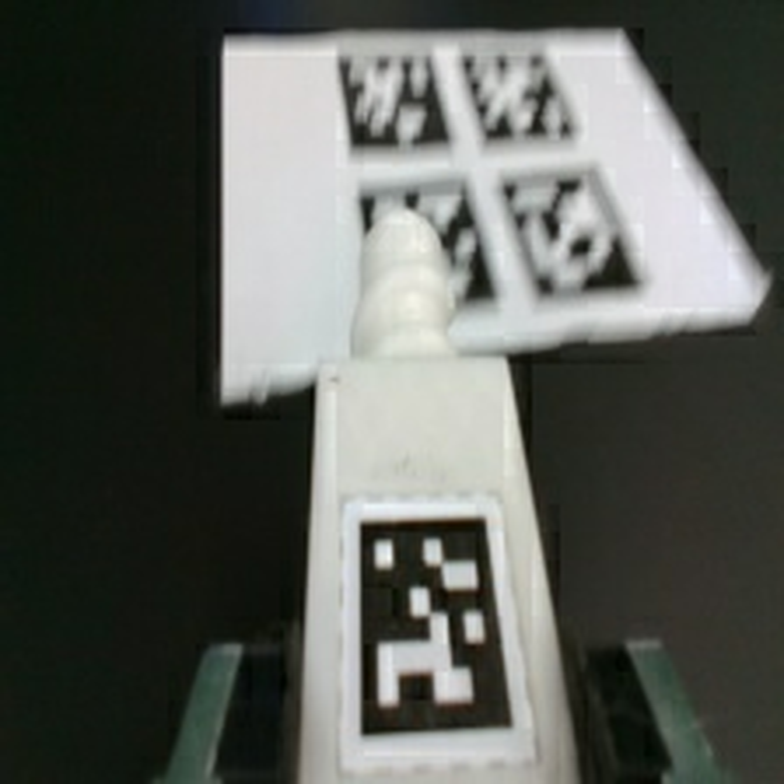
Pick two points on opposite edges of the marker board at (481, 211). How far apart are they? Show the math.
True span ~ 21.6 cm
Opposite edges: (223, 220), (723, 204)
Span in pixels = sqrt((723 - 223)**2 + (220 - 204)**2) = 500 px
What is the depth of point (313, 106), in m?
0.249
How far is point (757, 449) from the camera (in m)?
0.187
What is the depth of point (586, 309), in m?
0.208
